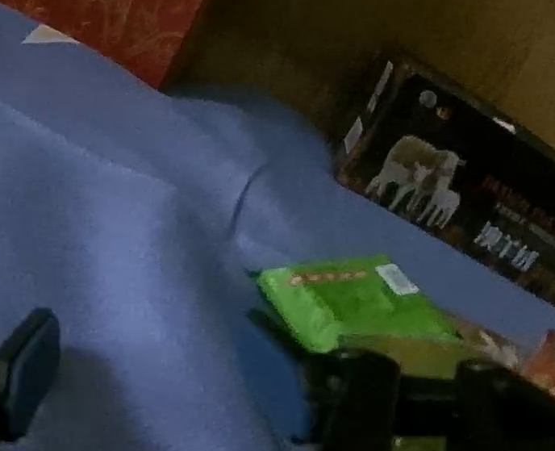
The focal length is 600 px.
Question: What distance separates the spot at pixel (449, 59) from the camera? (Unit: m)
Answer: 0.456

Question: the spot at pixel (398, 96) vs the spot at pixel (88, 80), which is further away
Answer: spot at pixel (398, 96)

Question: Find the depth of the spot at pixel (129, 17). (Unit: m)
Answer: 0.337

